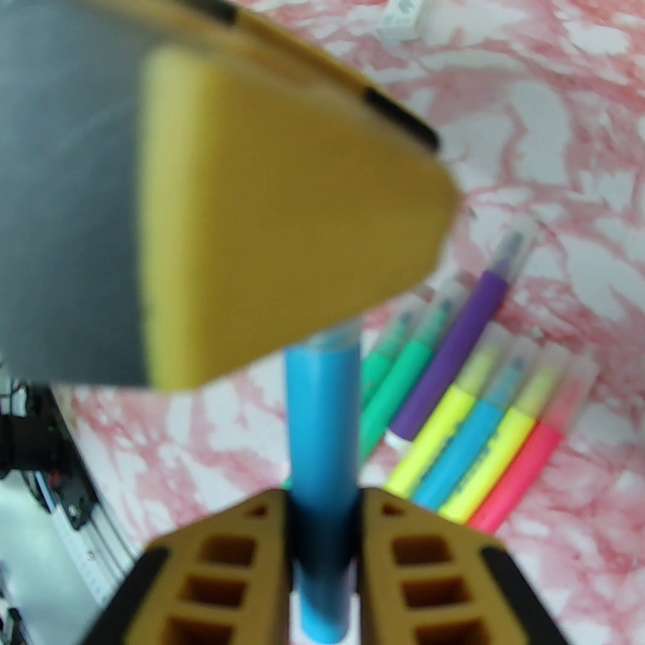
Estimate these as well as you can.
> Would pulling the blue pen located at [320, 410] toward the translucent cap located at [518, 242] mean dragging it to the left in the image?
No.
> If the picture were mirrored vertically, on which side of the blue pen located at [320, 410] would the translucent cap located at [518, 242] show up, left or right?
Right.
> Suppose a depth sensor read the blue pen located at [320, 410] as exactly as far away as the translucent cap located at [518, 242], and the reading for the translucent cap located at [518, 242] was accurate. Was the reading for the blue pen located at [320, 410] too high or too low?
Too high.
> Scanning upward from the bottom edge of the image, which of the blue pen located at [320, 410] or the translucent cap located at [518, 242] do you hit last?
The translucent cap.
